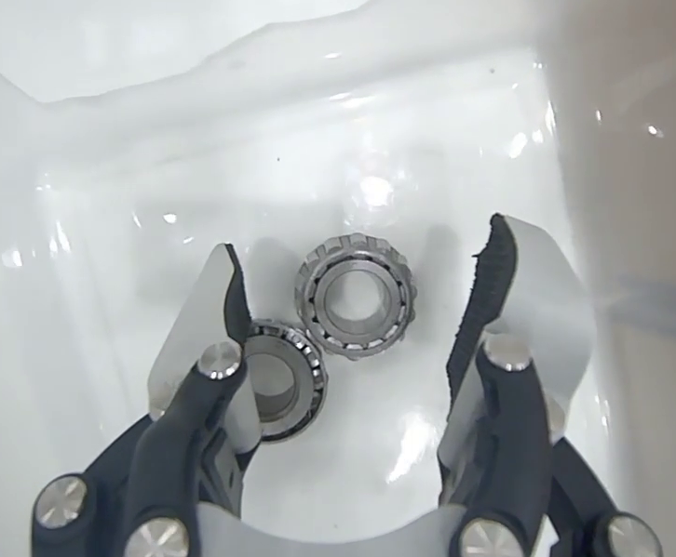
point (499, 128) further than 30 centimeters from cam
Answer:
nope
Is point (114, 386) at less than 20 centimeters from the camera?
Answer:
yep
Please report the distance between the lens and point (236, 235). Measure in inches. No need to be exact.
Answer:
Maybe 6 inches.
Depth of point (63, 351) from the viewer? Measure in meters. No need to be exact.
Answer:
About 0.15 meters.
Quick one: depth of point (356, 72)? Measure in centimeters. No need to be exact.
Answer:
13 centimeters or so.
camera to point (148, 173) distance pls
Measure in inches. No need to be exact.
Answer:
The depth is 6 inches.
